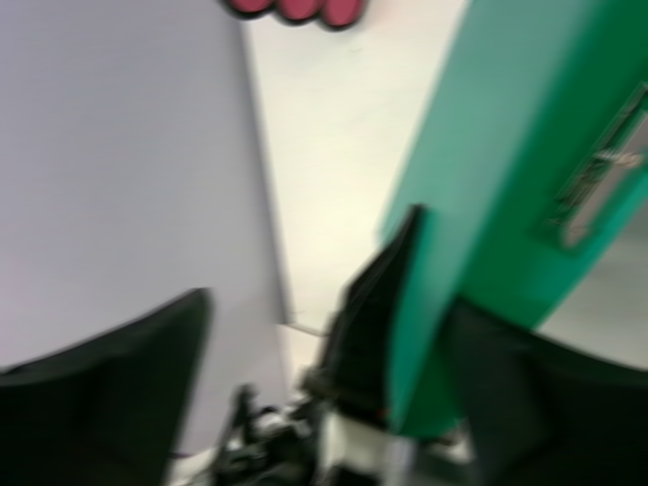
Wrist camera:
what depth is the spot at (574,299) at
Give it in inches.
13.3 inches

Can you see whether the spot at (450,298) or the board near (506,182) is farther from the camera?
the spot at (450,298)

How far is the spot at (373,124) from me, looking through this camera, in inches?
19.9 inches

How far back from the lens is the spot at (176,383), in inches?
4.5 inches

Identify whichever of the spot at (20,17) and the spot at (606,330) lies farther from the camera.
the spot at (20,17)

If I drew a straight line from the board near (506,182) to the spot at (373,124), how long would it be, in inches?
16.6 inches

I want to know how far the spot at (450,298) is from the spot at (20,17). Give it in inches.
29.0 inches

